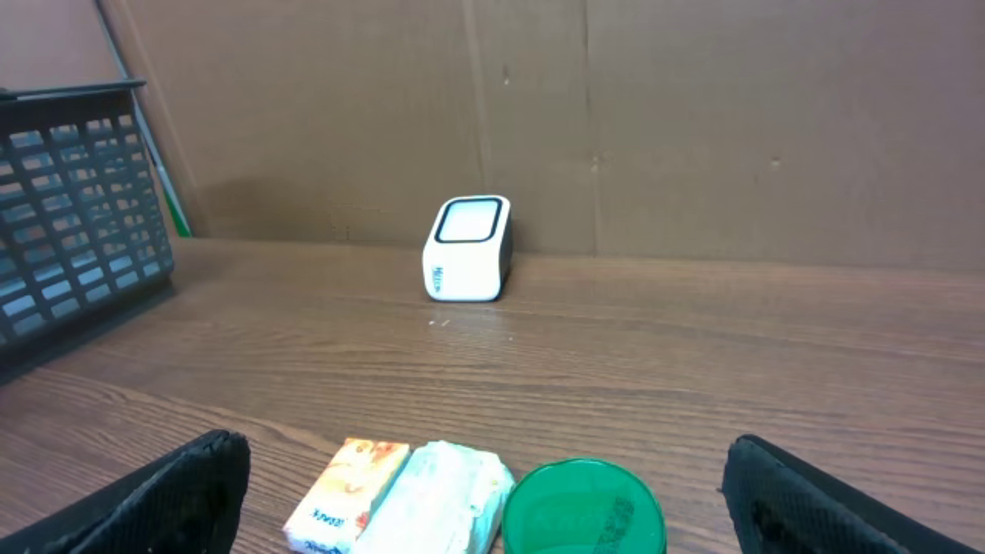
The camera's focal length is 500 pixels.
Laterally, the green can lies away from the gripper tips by 4 centimetres right.
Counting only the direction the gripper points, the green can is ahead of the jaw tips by 8 centimetres.
